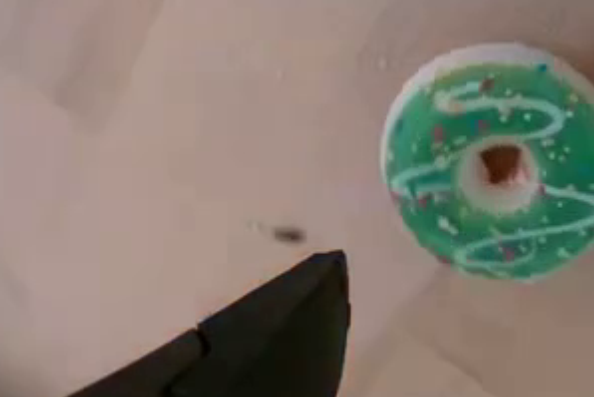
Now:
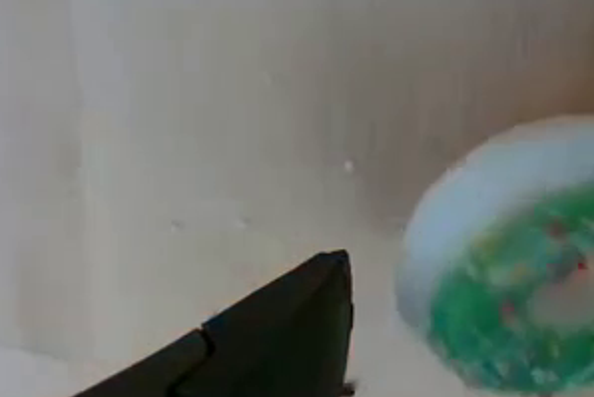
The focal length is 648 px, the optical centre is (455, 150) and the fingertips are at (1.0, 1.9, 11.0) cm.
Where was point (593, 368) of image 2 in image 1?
[483, 244]
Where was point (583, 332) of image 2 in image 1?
[487, 214]
